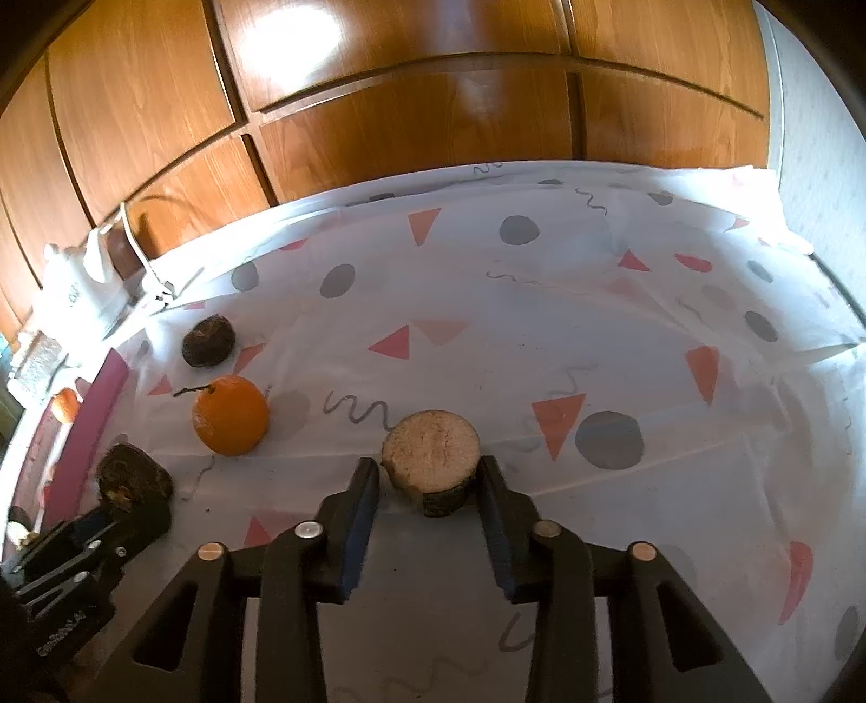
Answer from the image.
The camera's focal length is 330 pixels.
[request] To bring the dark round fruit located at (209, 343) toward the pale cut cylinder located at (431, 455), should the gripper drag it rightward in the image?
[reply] yes
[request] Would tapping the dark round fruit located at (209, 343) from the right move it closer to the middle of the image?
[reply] no
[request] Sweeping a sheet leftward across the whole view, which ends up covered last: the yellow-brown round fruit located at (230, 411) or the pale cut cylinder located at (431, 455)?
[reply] the yellow-brown round fruit
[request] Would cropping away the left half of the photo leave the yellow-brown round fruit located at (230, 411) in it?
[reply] no
